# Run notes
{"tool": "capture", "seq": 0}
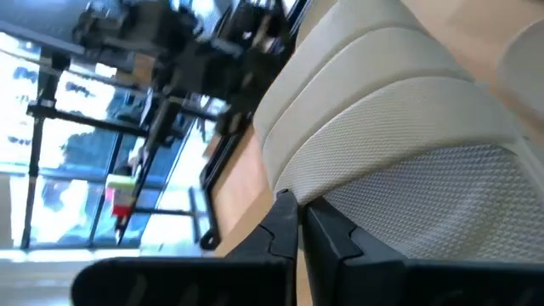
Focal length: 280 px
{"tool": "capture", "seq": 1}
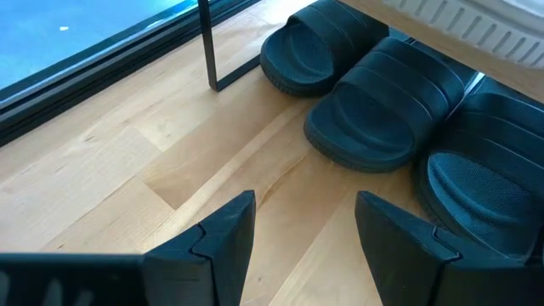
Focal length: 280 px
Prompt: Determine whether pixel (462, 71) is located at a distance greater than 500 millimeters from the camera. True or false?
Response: False.

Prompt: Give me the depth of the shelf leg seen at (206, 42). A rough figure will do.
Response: Approx. 237 millimeters.

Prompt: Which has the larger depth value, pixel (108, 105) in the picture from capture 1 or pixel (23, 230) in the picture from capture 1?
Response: Pixel (108, 105) in the picture from capture 1.

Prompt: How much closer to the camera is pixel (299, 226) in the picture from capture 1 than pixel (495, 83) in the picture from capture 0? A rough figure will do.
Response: 88 millimeters.

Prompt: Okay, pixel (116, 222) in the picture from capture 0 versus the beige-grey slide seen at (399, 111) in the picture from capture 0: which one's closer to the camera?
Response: The beige-grey slide seen at (399, 111) in the picture from capture 0.

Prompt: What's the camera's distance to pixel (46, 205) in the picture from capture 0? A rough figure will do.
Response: Approx. 3799 millimeters.

